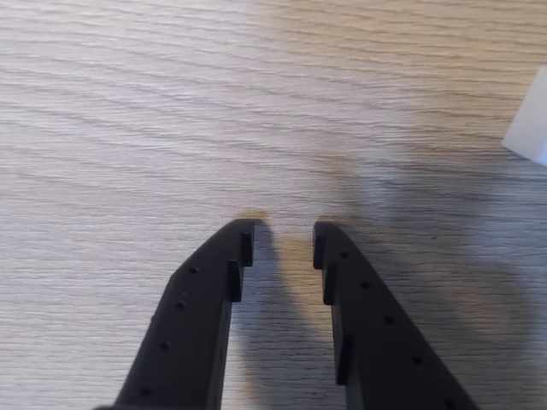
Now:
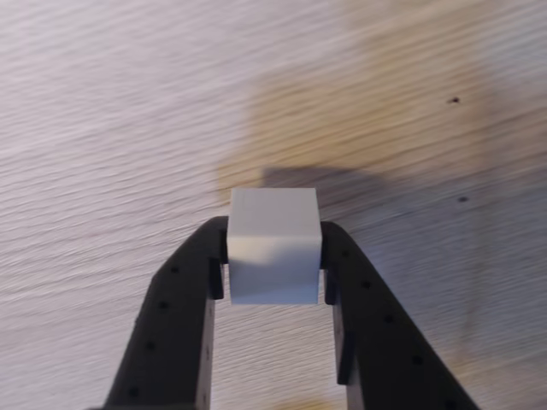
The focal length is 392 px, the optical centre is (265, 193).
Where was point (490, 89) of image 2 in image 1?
out of view
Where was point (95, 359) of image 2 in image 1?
[139, 274]
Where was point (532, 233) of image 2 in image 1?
out of view
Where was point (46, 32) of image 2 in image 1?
out of view
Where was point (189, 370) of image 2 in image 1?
on the gripper
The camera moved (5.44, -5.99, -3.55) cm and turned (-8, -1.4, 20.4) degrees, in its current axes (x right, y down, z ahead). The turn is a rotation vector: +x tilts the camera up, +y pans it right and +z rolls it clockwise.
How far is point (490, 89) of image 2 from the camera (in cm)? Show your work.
Same point in image 1: out of view, so can't triangulate
Depth by eye ≈ 12.6 cm
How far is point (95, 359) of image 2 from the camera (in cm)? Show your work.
Same point in image 1: (139, 274)
Lens distortion: too large to triangulate
Depth by eye ≈ 16.6 cm
